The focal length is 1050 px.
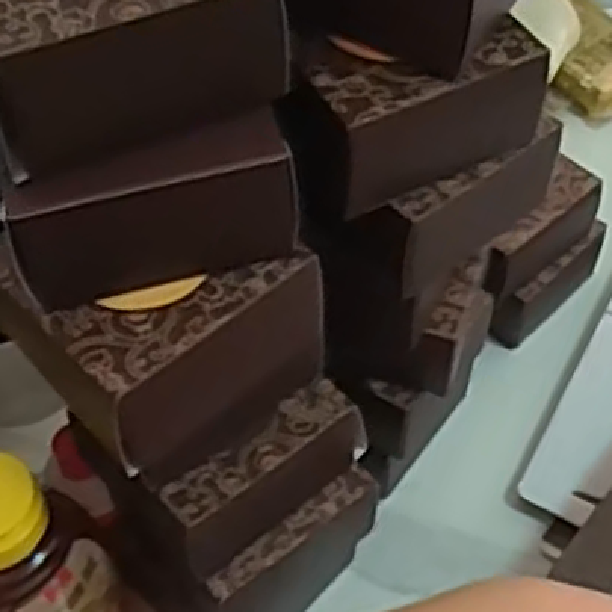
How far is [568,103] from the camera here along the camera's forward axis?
74.1 cm

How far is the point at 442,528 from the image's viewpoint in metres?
0.56

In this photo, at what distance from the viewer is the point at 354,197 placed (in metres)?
0.37

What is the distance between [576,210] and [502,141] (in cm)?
20.8

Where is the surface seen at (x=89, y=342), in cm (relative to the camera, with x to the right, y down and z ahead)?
(-6.9, 1.2, 34.6)

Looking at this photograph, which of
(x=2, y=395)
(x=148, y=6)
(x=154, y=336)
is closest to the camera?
(x=148, y=6)

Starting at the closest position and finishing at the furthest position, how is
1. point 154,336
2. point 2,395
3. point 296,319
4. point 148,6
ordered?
point 148,6 → point 154,336 → point 296,319 → point 2,395

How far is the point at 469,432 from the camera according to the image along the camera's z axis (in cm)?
59.0

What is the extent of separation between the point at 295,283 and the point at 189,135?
0.06 m

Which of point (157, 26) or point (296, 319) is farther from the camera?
point (296, 319)

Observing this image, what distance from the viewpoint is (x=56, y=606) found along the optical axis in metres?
0.43

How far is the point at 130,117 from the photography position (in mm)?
339

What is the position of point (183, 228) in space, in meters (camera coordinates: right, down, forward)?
(-0.043, -0.027, 0.370)

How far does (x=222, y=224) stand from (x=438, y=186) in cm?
8.1

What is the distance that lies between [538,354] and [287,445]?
250mm

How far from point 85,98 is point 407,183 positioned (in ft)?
0.40

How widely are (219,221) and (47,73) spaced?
0.296 feet

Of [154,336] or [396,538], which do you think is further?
[396,538]

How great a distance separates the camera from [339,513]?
46.1 cm

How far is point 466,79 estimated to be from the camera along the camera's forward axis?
0.36m

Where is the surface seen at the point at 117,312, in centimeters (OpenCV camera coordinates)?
(-6.2, 0.2, 35.3)

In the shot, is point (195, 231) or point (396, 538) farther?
point (396, 538)

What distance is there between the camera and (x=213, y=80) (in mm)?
347
